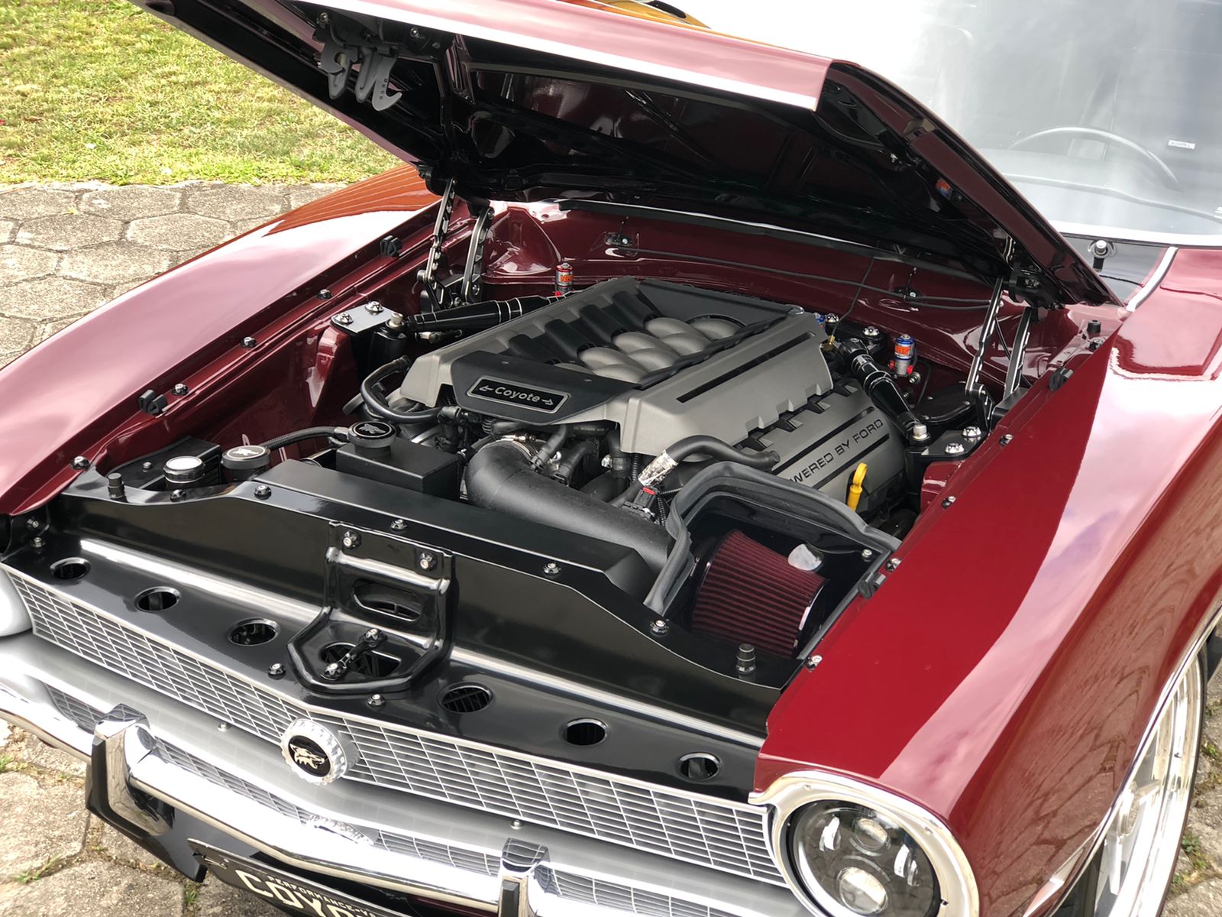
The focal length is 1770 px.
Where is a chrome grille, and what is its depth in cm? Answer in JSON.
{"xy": [425, 755], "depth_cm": 221.7}
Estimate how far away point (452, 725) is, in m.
2.185
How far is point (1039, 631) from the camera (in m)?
2.063
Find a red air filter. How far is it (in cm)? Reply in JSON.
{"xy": [754, 596], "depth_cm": 233.5}
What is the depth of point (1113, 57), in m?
2.905
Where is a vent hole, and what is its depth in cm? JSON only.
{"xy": [362, 660], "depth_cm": 232.6}
